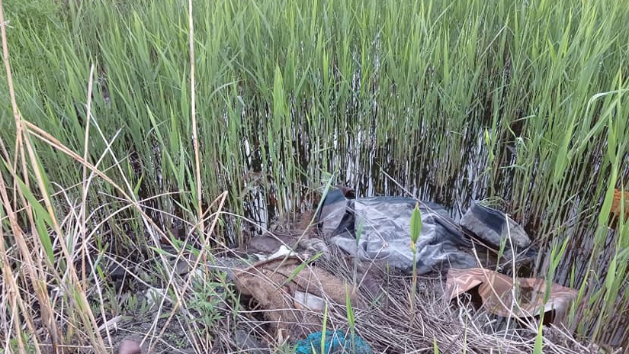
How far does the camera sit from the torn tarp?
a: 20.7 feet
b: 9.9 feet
b: 9.9 feet

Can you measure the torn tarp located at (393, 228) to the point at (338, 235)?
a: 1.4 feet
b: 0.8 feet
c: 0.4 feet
b: 0.8 feet

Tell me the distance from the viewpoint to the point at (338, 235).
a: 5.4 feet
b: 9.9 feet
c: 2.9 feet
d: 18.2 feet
b: 9.9 feet

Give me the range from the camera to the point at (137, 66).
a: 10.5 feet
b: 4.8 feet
a: 10.5 feet

